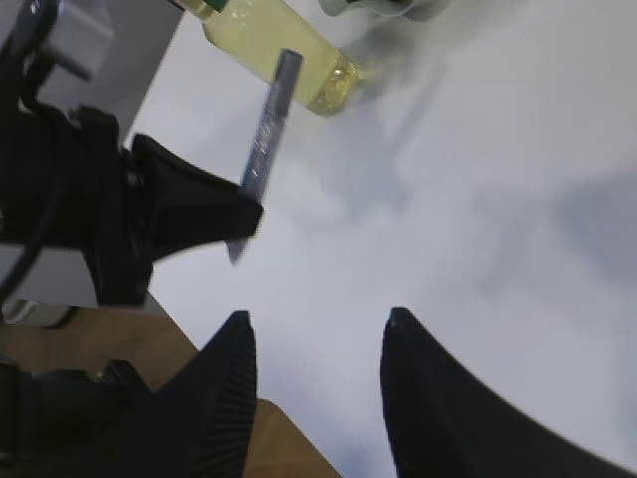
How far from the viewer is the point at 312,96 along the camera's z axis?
452 millimetres

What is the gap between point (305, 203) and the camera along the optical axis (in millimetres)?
467

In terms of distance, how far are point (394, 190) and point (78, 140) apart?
25.2 centimetres

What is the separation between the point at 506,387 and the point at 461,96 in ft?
0.725

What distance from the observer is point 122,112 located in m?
1.151

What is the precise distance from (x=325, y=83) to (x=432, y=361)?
15.29 inches

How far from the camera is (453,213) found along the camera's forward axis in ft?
1.218

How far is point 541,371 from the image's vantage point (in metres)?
0.308

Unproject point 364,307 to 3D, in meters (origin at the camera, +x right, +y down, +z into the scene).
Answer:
(0.036, 0.071, 0.399)

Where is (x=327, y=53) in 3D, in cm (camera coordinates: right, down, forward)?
(0.6, -14.9, 43.8)

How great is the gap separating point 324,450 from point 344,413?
0.114ft

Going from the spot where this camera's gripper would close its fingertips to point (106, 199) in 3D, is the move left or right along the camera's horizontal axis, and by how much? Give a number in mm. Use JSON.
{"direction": "left", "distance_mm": 97}

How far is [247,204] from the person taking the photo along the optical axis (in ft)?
0.893

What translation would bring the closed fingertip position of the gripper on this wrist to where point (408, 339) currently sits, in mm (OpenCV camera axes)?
(19, -1, -22)

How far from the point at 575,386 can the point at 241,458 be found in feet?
0.861

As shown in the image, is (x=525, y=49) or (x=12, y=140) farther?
(x=525, y=49)

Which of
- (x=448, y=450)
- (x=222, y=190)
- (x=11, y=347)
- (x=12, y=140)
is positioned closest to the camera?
(x=448, y=450)

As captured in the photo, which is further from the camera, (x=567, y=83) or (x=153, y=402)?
(x=567, y=83)

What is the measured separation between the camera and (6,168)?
20.3 centimetres

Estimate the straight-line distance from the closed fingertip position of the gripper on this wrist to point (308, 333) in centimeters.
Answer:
31.7

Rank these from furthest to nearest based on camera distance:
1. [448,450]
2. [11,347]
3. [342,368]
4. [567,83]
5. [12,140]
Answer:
[11,347] > [342,368] > [567,83] > [12,140] > [448,450]

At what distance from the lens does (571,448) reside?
6.6cm

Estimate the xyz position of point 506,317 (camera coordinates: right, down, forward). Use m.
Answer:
(0.124, 0.065, 0.329)

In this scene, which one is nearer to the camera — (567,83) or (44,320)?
(567,83)

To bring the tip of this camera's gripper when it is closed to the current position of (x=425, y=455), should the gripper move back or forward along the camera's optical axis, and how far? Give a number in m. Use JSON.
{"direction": "back", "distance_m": 0.039}

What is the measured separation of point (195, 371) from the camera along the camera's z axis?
0.288ft

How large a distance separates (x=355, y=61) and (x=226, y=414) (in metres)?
0.432
